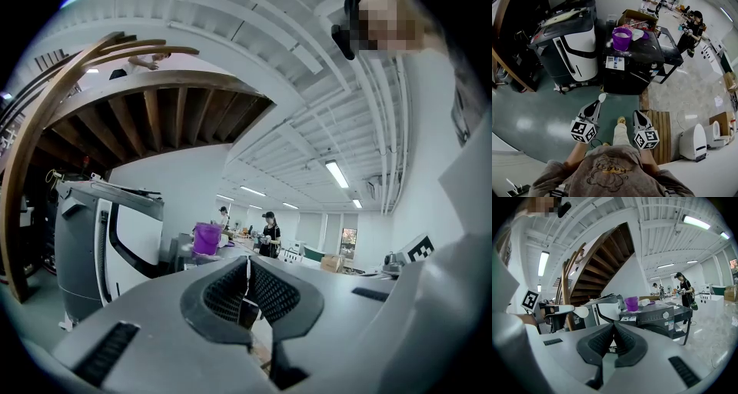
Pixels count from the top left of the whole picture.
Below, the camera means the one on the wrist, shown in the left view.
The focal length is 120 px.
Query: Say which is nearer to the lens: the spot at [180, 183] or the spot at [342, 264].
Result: spot at [180, 183]
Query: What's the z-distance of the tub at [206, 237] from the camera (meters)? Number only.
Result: 0.61
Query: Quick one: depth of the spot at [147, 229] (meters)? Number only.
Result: 0.52
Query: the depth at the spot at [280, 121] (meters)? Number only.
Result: 1.34
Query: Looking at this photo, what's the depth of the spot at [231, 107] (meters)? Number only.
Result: 1.28
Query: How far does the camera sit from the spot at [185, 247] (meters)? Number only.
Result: 0.63
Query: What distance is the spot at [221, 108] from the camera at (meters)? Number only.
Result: 1.15
